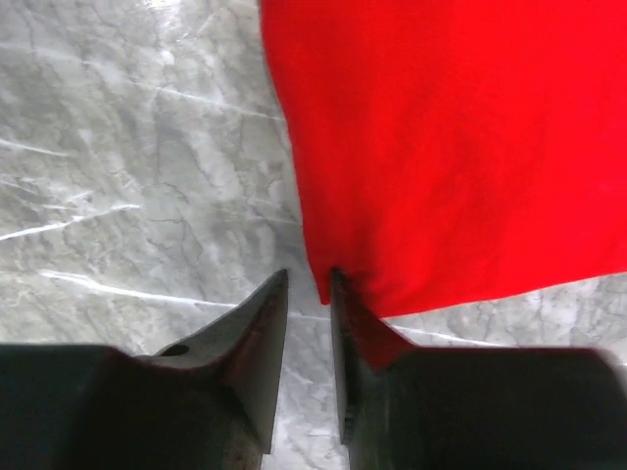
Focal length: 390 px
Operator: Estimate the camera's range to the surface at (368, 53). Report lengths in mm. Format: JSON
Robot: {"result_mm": 114}
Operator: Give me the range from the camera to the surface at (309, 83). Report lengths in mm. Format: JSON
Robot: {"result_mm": 118}
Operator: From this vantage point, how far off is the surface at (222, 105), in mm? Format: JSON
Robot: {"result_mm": 121}
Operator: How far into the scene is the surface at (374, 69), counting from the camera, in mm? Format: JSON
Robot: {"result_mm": 116}
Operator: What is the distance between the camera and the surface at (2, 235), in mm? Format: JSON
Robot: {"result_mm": 136}
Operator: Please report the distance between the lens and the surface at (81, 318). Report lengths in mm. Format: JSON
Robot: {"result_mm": 155}
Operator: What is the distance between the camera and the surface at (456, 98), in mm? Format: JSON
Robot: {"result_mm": 122}
